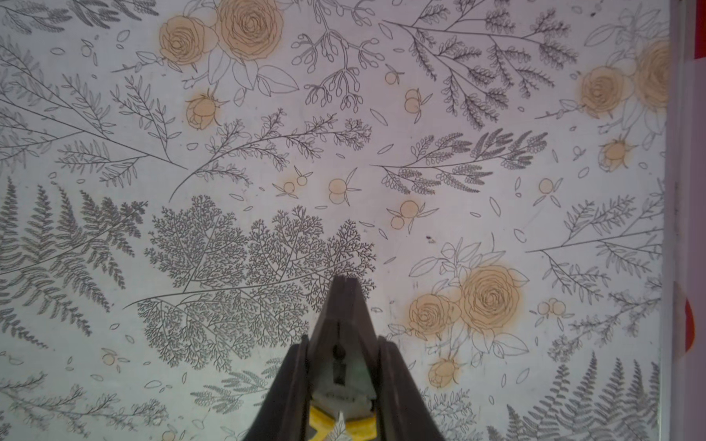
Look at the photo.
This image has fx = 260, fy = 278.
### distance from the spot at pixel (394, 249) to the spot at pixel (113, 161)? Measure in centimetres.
About 18.4 centimetres.

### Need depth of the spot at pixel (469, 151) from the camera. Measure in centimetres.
About 17.0 centimetres.

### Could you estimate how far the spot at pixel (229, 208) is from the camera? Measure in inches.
About 6.4 inches.

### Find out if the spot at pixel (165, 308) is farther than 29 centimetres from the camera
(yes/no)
No.

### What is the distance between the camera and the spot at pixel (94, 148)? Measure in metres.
About 0.152 metres.

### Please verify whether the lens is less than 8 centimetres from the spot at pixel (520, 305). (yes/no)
No.

